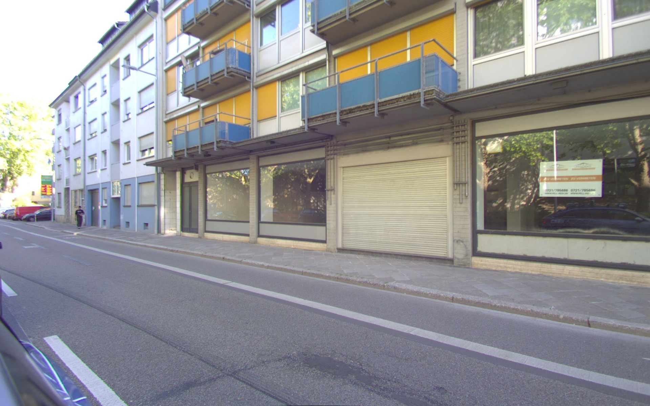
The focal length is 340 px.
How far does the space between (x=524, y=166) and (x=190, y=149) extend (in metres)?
12.7

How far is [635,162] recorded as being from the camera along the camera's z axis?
12370 mm

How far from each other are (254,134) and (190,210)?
19.4 ft

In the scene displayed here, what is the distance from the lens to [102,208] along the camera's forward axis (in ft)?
83.8

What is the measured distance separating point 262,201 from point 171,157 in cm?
574

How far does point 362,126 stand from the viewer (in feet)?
30.6

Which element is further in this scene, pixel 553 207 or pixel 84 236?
pixel 84 236

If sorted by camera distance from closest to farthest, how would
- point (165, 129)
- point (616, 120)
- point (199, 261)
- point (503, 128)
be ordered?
1. point (616, 120)
2. point (503, 128)
3. point (199, 261)
4. point (165, 129)

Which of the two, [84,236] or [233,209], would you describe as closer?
[233,209]

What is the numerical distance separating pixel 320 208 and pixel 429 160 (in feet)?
44.9

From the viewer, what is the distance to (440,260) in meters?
8.28

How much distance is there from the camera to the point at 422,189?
868 centimetres

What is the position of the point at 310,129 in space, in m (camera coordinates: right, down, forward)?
(-0.27, -1.98, 9.45)

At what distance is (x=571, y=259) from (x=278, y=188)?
578 inches

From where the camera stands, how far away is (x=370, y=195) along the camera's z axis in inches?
382

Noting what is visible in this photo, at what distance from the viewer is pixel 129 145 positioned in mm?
21709

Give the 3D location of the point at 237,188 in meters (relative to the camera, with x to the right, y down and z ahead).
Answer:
(-4.18, -0.65, 17.10)

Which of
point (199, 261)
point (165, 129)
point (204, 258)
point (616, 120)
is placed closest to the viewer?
point (616, 120)

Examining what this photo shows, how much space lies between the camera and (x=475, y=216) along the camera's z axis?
781 cm

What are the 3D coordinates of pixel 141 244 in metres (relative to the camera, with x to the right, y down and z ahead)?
(-7.80, 1.83, 14.77)

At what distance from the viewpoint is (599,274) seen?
6.31 meters

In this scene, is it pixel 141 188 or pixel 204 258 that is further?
pixel 141 188

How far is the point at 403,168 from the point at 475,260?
2.85 m
